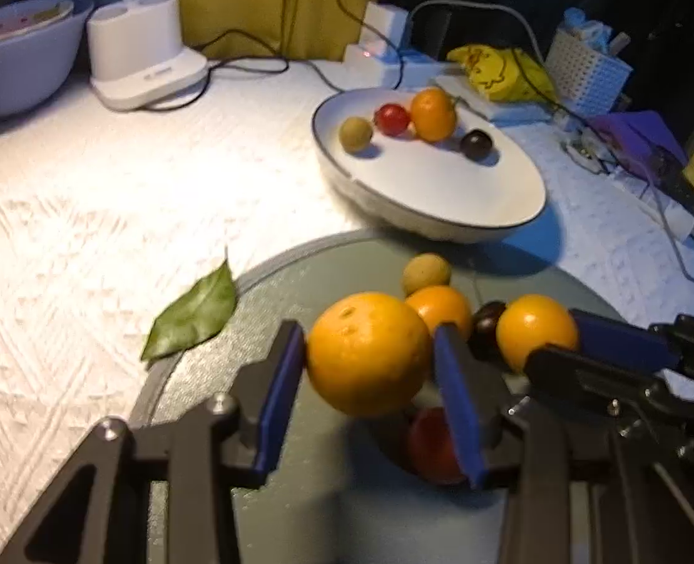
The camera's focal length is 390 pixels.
What's the distance to the point at (606, 409) from the camera position? 10.0cm
What's the distance to the point at (519, 79) from the camera position? 34.1cm
What's the distance to the point at (600, 150) from the camera position? 36.3cm
What's the distance to the point at (644, 302) from the camera position? 24.2cm
What's the distance to the point at (214, 163) from the camera position? 23.8cm
